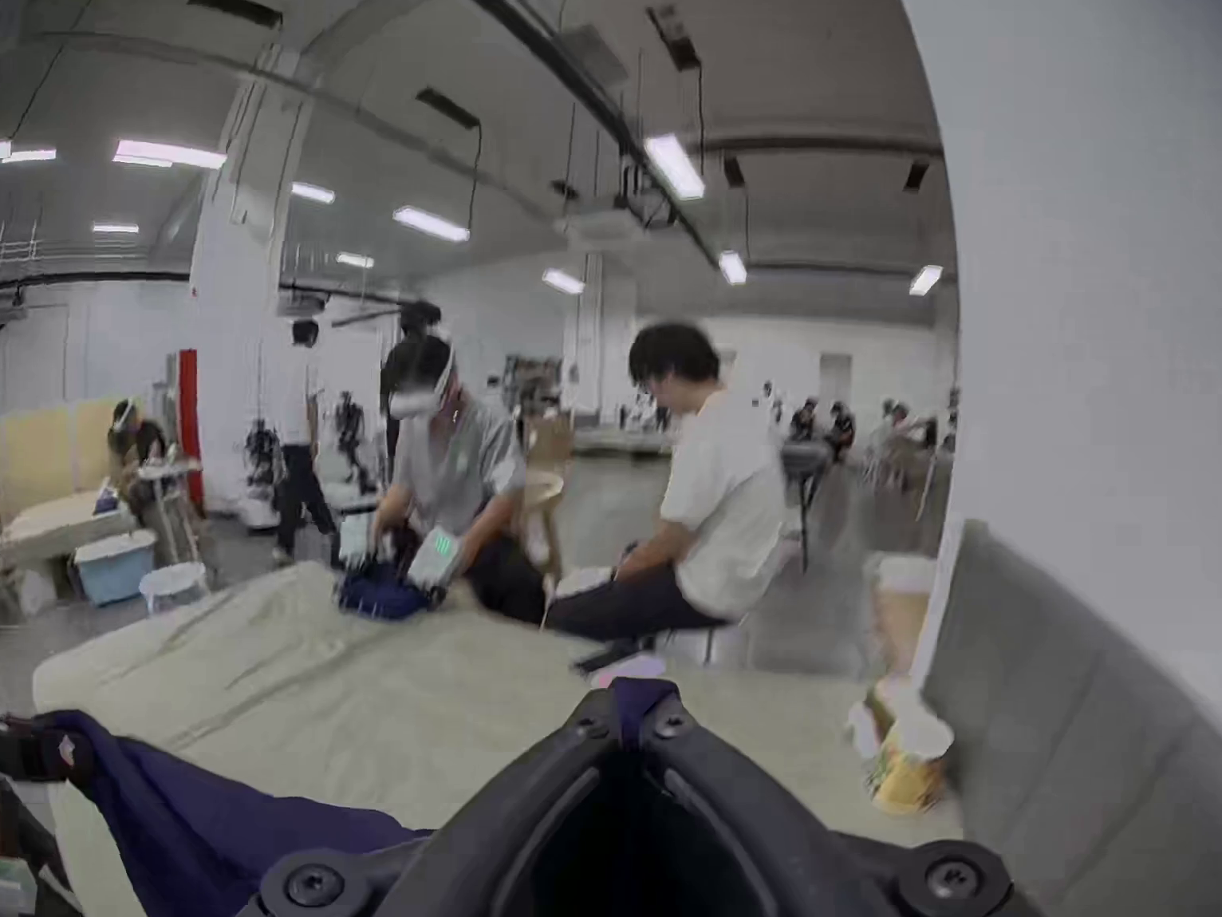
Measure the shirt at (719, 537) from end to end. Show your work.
Real size ≈ 54.7 cm
Opposite edges: (712, 615), (733, 396)
Size in the image = √((733 − 712)² + (615 − 396)²) = 220 px
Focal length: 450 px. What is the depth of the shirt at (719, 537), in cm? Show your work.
Distance = focal length × real size / size in the image = 450 × 54.7 / 220 = 111.9 cm
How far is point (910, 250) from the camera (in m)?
6.936
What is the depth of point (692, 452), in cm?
104.7
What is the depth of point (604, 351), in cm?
900.9
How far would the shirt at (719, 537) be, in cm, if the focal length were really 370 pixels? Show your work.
Distance = focal length × real size / size in the image = 370 × 54.7 / 220 = 92.0 cm
